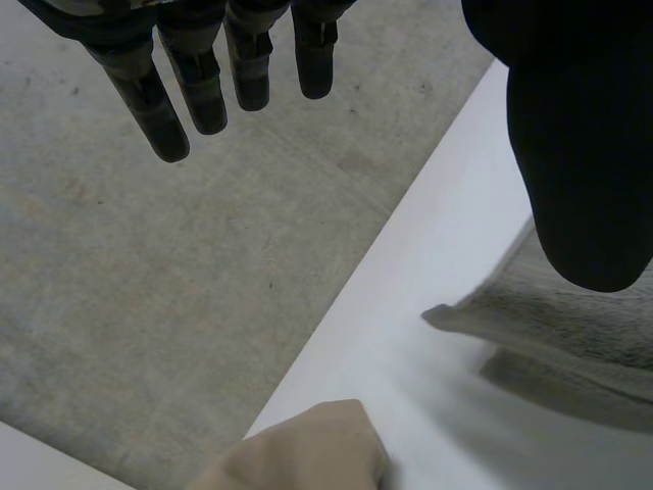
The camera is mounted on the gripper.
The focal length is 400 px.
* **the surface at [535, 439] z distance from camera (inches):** 7.9
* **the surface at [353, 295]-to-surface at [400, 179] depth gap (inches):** 3.6
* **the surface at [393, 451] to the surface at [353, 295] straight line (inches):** 12.0
